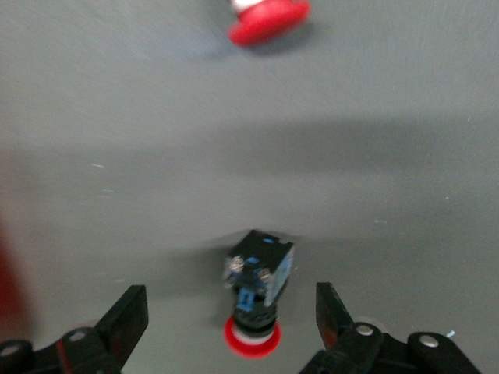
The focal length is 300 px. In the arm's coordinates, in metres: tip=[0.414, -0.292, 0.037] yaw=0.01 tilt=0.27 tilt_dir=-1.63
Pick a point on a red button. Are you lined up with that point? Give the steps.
Red button: at (259, 273)
Spot straight below the gripper: (234, 289)
Gap right in the picture ≈ 0.015 m
Gap up in the picture ≈ 0.015 m
Picture right, in the arm's axes = (cos(yaw), sin(yaw)) = (cos(0.01), sin(0.01)) = (1.000, 0.010)
Picture up, in the arm's axes = (-sin(yaw), cos(yaw)) = (-0.010, 1.000)
Move = gap right * picture right + gap up * picture up = 0.015 * (1.000, 0.010) + 0.015 * (-0.010, 1.000) = (0.015, 0.015) m
Target = tip + move = (0.414, -0.292) + (0.015, 0.015) = (0.429, -0.277) m
Distance to move = sqrt(0.015^2 + 0.015^2) = 0.021 m
Lined up (within 0.02 m)? 0.021 >= 0.02, so no
